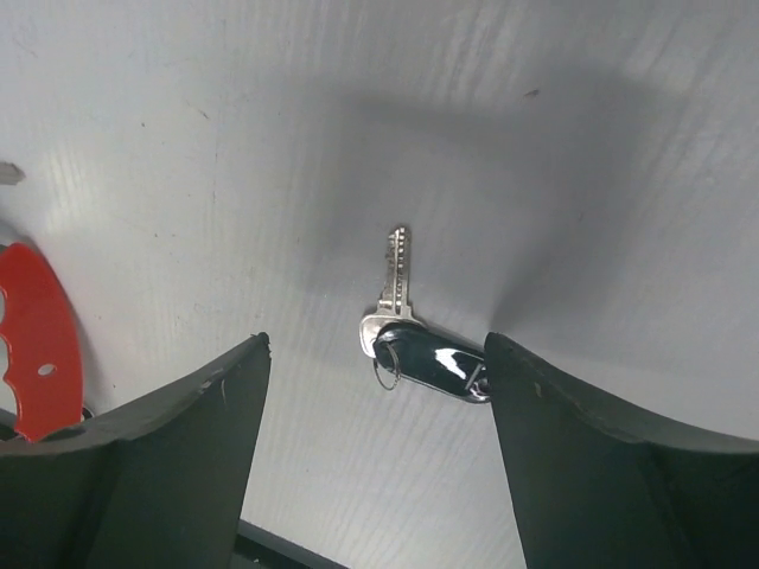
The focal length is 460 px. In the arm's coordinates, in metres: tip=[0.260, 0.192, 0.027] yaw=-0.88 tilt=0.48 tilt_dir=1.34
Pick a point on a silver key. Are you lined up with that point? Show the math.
Silver key: pixel (394, 308)
Where the gripper would land: (393, 315)
Error right in the picture ≈ 0.000 m
Error up in the picture ≈ 0.003 m
Picture right, in the arm's axes = (cos(yaw), sin(yaw)) = (cos(-0.88), sin(-0.88)) = (0.637, -0.771)
Picture up, in the arm's axes = (-sin(yaw), cos(yaw)) = (0.771, 0.637)
Move = error right * picture right + error up * picture up = 0.000 * (0.637, -0.771) + 0.003 * (0.771, 0.637) = (0.002, 0.002) m
Target = tip + move = (0.260, 0.192) + (0.002, 0.002) = (0.262, 0.194) m
Distance to move = sqrt(0.002^2 + 0.002^2) = 0.003 m
Lined up (within 0.02 m)? 0.003 < 0.02, so yes
